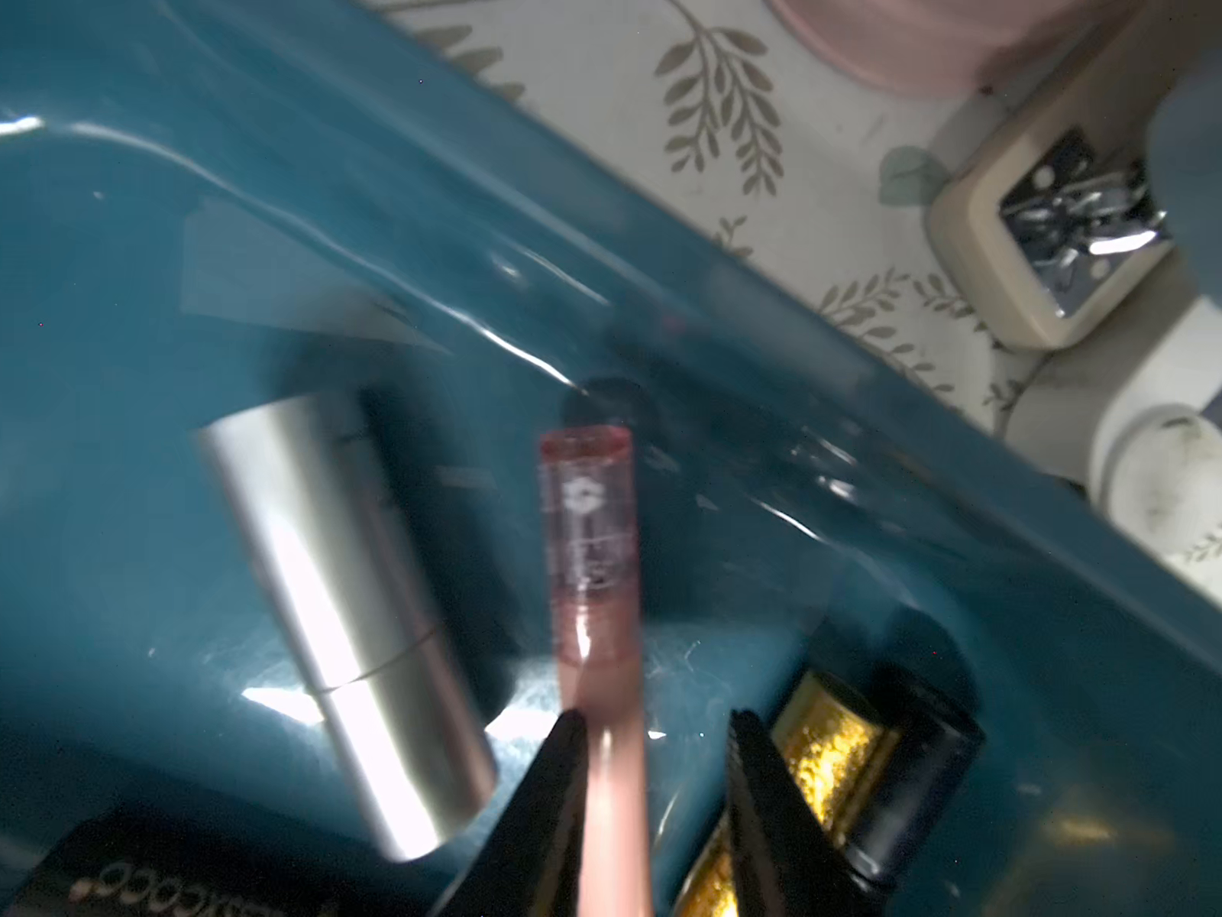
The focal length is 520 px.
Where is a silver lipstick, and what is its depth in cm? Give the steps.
Location: (343, 572)
Opposite edges: (270, 403), (452, 837)
Size in pixels = sqrt((452 - 270)^2 + (837 - 403)^2) = 471 px
Real size: about 7.7 cm
Distance from the camera = focal length * real size / size in pixels = 520 * 7.7 / 471 = 8.5 cm
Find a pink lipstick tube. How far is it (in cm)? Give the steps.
Location: (587, 539)
Opposite edges: (556, 674), (642, 669)
Size in pixels = sqrt((642 - 556)^2 + (674 - 669)^2) = 86 px
Real size: about 1.5 cm
Distance from the camera = focal length * real size / size in pixels = 520 * 1.5 / 86 = 9.1 cm
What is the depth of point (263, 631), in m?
0.10
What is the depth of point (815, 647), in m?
0.12
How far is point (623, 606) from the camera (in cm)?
8.9
